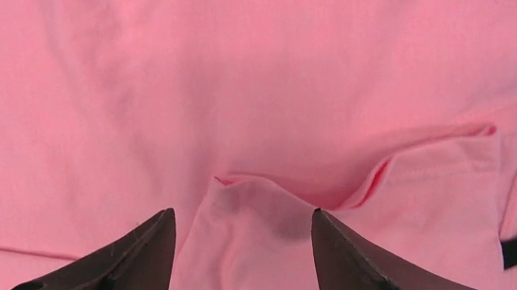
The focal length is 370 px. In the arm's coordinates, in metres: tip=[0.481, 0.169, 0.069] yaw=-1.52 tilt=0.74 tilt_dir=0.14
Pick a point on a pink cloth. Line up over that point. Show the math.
Pink cloth: pixel (236, 83)
Where the gripper would land: (250, 195)
Error right in the picture ~ -0.007 m
Error up in the picture ~ 0.057 m
Picture right, in the arm's axes = (cos(yaw), sin(yaw)) = (cos(-1.52), sin(-1.52)) = (0.051, -0.999)
Picture up, in the arm's axes = (-sin(yaw), cos(yaw)) = (0.999, 0.051)
Move = error right * picture right + error up * picture up = -0.007 * (0.051, -0.999) + 0.057 * (0.999, 0.051) = (0.057, 0.010) m
Goal = tip + move = (0.481, 0.169) + (0.057, 0.010) = (0.538, 0.179) m
Length of the move = sqrt(0.057**2 + 0.010**2) = 0.058 m
Lined up already (within 0.02 m)? 0.058 >= 0.02, so no
